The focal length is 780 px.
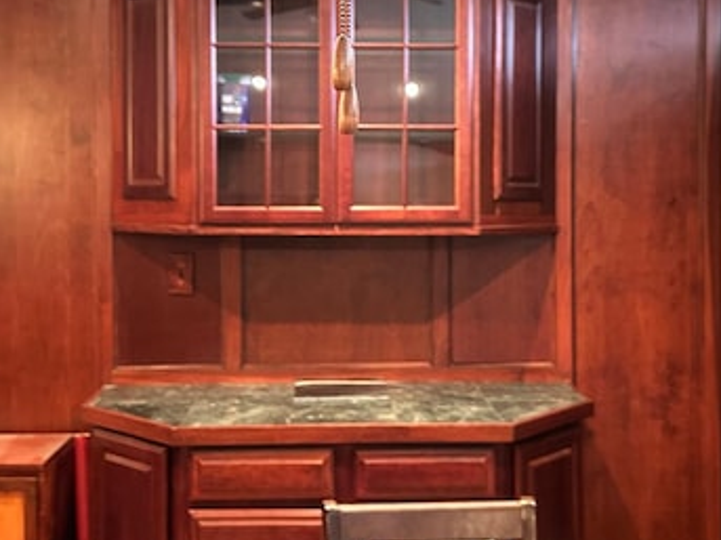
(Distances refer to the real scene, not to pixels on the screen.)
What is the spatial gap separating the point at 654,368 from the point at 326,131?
1.42 metres

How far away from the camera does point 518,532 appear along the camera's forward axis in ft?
5.12

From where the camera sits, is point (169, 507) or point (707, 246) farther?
point (707, 246)

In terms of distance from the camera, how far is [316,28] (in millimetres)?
2434

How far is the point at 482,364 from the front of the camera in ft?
9.13

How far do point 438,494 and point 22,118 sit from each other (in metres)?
1.87

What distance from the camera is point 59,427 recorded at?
9.14 ft

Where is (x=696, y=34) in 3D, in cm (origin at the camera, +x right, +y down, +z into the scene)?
(118, -83, 267)

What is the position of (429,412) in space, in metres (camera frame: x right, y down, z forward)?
(0.21, 0.42, 2.39)

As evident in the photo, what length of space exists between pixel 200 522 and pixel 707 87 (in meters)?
2.18

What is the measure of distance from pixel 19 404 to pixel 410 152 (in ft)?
5.29

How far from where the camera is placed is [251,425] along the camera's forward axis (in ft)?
7.47

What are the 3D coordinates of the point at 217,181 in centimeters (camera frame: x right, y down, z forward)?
(-45, -28, 244)

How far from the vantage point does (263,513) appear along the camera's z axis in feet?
7.49

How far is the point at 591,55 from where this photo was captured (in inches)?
106

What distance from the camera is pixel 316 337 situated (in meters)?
2.78

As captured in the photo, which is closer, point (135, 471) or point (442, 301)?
point (135, 471)

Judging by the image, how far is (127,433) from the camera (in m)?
2.37

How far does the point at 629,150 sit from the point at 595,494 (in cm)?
121

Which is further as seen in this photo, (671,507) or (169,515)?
(671,507)

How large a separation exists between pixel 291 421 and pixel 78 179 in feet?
3.78
